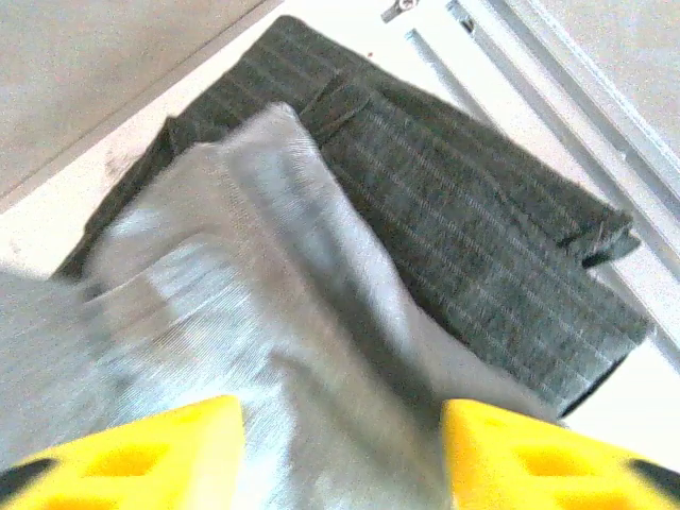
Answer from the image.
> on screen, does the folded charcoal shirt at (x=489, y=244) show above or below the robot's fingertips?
Above.
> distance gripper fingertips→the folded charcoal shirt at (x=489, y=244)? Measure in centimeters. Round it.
9 cm.
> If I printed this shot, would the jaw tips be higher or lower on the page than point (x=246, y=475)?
Higher.
